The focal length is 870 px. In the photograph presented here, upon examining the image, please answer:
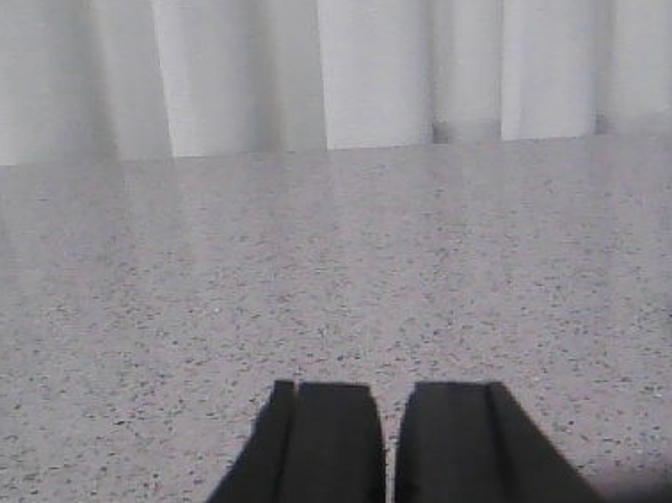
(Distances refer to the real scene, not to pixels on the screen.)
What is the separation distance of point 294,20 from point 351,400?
2.177 feet

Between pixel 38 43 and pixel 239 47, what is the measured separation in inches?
6.54

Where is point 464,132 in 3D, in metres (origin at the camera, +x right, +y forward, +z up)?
(0.112, 0.749, 0.103)

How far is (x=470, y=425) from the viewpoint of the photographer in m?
0.102

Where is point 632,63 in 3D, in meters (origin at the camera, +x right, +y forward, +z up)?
(0.246, 0.712, 0.157)

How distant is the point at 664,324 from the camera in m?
0.366

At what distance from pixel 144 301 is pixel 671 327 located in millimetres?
257

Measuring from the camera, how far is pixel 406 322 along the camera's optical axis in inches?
15.56

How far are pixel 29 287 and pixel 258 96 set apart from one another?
0.327 m

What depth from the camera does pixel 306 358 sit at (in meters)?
0.373

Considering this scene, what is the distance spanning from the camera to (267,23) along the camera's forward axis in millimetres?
745

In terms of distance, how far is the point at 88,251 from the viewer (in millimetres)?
545

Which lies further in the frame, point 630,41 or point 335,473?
point 630,41

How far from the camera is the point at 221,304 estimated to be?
43.9 centimetres

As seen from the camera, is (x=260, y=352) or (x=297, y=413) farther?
(x=260, y=352)

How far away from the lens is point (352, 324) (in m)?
0.399

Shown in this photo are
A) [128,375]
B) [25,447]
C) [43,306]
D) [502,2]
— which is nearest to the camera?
[25,447]

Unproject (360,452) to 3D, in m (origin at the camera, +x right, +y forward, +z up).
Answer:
(0.003, 0.094, -0.022)

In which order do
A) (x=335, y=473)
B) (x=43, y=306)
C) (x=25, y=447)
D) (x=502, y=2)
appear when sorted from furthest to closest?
(x=502, y=2) → (x=43, y=306) → (x=25, y=447) → (x=335, y=473)

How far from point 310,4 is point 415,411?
65.6 cm

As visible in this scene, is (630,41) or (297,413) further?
(630,41)

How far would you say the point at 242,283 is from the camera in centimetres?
46.6

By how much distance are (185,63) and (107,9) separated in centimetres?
7.9
